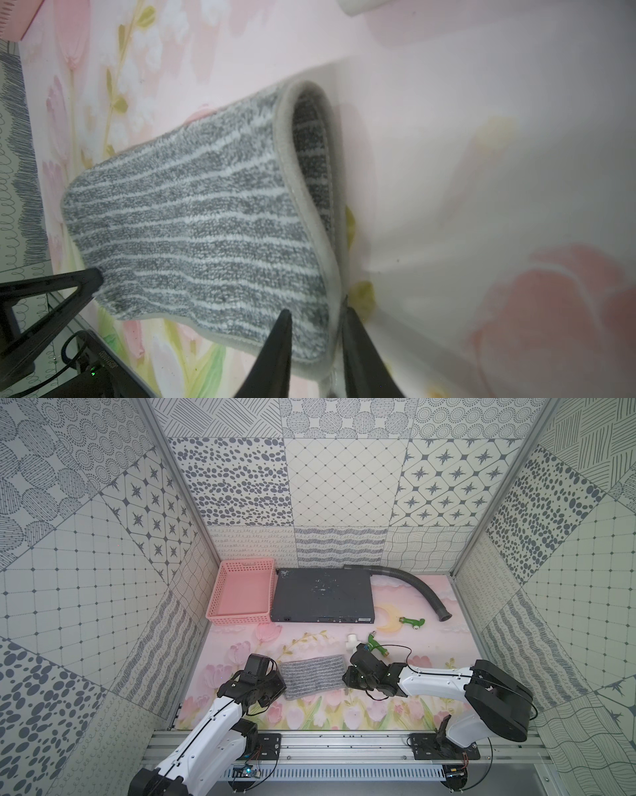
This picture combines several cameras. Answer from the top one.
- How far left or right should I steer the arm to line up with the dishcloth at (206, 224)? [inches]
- Left by 2.5 inches
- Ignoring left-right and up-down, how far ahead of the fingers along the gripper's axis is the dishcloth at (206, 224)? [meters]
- 0.046 meters
